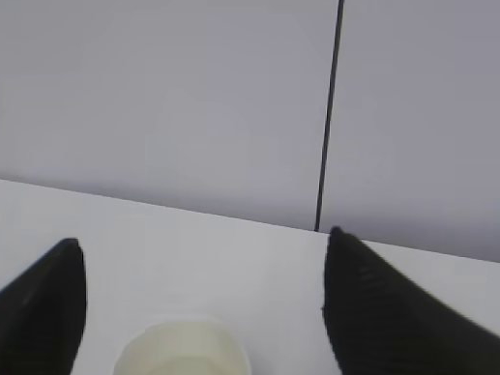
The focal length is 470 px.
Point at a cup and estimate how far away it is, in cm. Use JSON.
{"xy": [180, 371], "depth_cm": 29.9}
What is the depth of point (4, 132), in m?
0.510
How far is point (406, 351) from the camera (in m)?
0.079
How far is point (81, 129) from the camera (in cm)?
47.8
